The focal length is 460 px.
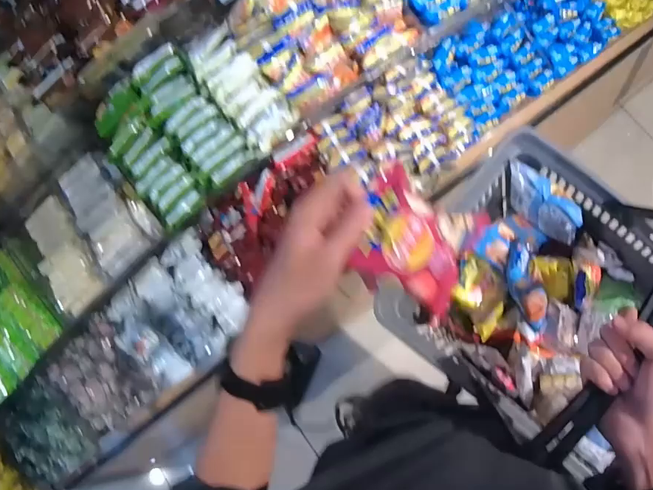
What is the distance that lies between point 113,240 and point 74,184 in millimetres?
161

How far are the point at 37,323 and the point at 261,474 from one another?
65.0 cm

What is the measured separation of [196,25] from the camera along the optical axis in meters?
0.725

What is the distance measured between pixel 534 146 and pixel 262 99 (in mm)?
436

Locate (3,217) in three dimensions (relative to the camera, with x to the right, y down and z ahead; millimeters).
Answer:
(-663, -73, 763)

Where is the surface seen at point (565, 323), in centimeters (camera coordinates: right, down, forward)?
(33.8, 10.4, 57.1)

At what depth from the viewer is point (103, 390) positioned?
0.967 m

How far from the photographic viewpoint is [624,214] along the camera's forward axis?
505 mm

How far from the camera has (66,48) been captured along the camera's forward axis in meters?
0.550

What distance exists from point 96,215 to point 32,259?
0.181 m

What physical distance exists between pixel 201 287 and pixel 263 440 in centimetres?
58.4

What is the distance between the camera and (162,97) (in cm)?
72.4

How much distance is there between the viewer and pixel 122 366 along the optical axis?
3.284ft

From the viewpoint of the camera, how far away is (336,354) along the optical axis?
5.110ft

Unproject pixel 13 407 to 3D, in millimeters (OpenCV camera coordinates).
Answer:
(-884, 428, 989)

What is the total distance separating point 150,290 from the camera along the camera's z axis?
0.946 m

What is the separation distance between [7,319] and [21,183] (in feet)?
0.926

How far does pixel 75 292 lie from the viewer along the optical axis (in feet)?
2.595
